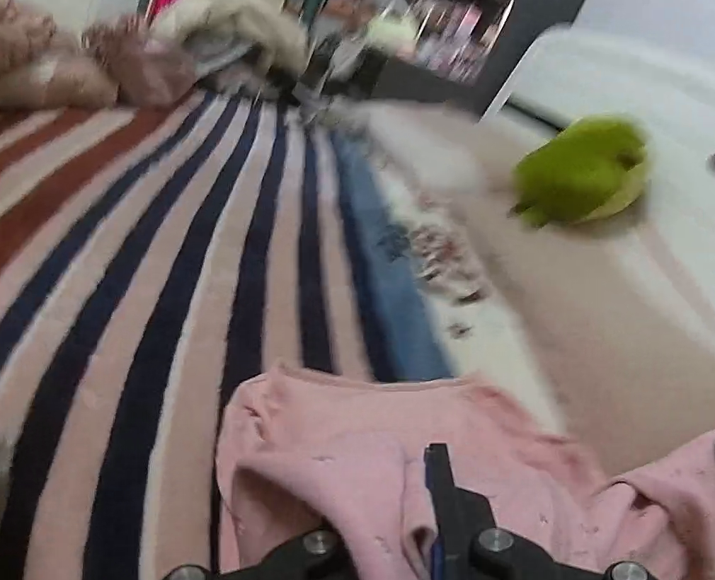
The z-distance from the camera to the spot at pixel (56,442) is 21.2 cm.
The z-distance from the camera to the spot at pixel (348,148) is 103.2 cm.
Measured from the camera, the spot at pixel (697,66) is 68.2 cm away.
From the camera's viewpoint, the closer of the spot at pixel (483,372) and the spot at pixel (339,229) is the spot at pixel (483,372).
